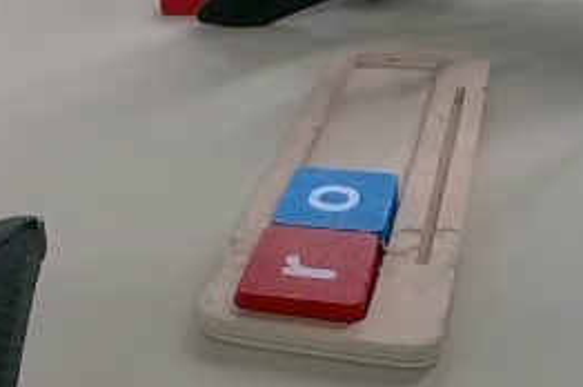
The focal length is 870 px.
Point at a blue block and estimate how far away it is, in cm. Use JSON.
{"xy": [328, 199], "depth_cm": 23.9}
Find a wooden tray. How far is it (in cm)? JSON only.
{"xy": [401, 114], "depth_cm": 29.1}
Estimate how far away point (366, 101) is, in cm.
30.0
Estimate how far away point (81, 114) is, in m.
0.33
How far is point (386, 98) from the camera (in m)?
0.30
